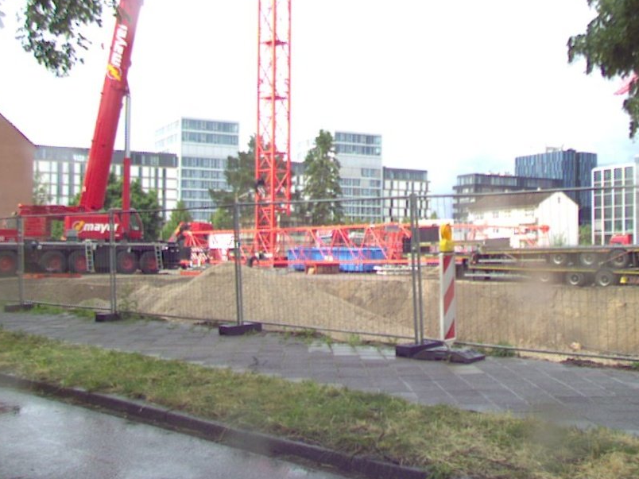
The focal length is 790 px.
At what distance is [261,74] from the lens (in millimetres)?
66173

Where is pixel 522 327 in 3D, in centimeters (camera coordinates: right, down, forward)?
(876, 367, 3402)

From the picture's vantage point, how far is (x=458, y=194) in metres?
9.53

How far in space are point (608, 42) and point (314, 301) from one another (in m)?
26.3

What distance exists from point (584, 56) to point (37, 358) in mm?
7236

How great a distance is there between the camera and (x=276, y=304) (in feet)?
103

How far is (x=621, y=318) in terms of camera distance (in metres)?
31.6

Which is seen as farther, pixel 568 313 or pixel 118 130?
pixel 118 130

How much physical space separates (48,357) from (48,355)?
50 mm

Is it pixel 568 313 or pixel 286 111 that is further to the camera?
pixel 286 111

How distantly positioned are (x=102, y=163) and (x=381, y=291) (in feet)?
62.8

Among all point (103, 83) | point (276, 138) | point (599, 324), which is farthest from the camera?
point (276, 138)

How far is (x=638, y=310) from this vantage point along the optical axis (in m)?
31.3

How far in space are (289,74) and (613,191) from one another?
59.3 metres

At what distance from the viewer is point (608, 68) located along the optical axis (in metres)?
6.41

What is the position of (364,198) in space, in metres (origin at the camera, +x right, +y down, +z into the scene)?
(0.61, -0.52, 10.52)

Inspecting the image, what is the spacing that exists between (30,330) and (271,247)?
50837 mm

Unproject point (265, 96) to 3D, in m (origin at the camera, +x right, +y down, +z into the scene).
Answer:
(-4.42, -11.69, 66.25)

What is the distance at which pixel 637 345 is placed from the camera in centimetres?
3022

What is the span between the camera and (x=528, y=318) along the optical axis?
34346 mm

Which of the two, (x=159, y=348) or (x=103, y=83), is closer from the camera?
(x=159, y=348)

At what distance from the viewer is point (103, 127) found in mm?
47822

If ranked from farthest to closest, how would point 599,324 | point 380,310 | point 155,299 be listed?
point 380,310 > point 155,299 > point 599,324
